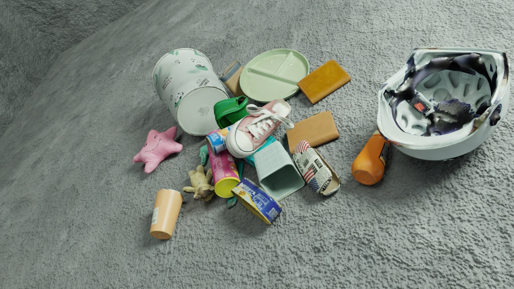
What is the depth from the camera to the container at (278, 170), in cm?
90.7
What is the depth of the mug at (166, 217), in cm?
102.2
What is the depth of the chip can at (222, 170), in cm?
101.9
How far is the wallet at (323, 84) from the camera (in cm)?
107.8
